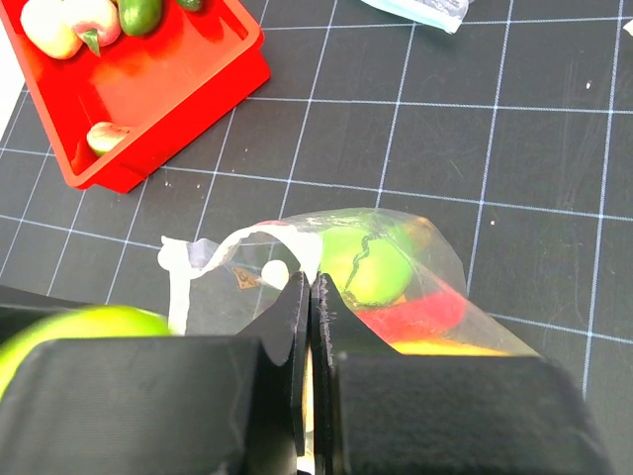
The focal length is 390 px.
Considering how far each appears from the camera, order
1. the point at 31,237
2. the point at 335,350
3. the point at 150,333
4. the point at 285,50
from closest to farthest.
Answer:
the point at 335,350 → the point at 150,333 → the point at 285,50 → the point at 31,237

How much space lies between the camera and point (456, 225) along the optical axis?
0.390m

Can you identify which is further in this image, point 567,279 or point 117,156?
point 117,156

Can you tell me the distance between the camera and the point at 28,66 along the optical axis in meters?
0.538

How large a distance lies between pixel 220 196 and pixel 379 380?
471 mm

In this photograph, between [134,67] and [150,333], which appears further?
[134,67]

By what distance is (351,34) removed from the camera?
48.6cm

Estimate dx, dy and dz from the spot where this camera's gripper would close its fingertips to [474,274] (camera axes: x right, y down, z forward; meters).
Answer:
(0.154, 0.018, 0.224)

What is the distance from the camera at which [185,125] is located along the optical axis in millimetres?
477

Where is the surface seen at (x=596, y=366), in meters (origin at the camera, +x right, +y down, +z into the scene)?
(0.238, 0.110, 0.326)

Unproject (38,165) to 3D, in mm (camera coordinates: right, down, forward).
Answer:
(-433, -110, 593)

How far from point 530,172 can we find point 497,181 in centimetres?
3.2

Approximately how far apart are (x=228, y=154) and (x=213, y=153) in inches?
0.94

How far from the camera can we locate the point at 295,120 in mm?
477

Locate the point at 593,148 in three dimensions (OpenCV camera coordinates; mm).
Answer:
(267, -85, 370)

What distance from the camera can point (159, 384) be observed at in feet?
0.104

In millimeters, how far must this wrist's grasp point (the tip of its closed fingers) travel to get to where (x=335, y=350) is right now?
74

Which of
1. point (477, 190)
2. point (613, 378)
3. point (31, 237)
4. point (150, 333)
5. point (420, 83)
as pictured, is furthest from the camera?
point (31, 237)

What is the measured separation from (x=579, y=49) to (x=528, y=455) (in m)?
0.496

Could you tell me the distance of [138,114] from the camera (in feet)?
1.811

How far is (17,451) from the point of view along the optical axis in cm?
2.9

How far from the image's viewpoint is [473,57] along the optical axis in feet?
1.412

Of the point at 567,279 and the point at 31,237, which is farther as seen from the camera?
the point at 31,237

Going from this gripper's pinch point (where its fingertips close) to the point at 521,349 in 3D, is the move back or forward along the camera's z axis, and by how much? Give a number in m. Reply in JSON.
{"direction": "forward", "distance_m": 0.195}

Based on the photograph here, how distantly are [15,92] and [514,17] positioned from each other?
774 millimetres

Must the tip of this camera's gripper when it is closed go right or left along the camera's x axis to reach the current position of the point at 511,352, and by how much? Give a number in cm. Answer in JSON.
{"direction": "right", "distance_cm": 17.6}

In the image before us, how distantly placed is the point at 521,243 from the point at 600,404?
5.79 inches
